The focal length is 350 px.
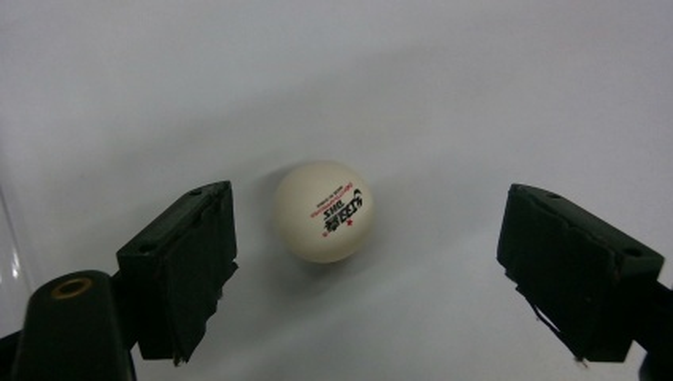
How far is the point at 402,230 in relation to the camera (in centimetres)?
15.7

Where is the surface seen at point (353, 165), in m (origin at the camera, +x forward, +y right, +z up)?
(0.162, 0.008, 0.012)

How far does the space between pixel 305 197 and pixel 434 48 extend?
0.120 metres

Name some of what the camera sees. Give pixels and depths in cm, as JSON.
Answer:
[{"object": "white ball", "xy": [323, 211], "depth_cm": 11.7}]

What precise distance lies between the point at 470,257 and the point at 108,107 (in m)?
0.179

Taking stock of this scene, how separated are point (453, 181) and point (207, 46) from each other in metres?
0.137

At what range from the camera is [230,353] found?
137 millimetres

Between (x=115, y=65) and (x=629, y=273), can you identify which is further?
(x=115, y=65)

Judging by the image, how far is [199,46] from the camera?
0.554ft

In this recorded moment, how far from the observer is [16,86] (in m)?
0.154

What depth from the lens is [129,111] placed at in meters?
0.157

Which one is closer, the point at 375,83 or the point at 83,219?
the point at 83,219

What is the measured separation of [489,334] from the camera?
0.492 ft

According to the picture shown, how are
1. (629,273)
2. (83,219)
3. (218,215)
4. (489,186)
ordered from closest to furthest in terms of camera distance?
(629,273), (218,215), (83,219), (489,186)

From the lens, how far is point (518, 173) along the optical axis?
0.171m

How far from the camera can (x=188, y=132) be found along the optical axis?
6.21 inches

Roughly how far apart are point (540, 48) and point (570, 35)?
0.074ft

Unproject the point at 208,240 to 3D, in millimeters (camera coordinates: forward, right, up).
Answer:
(83, -31, -12)
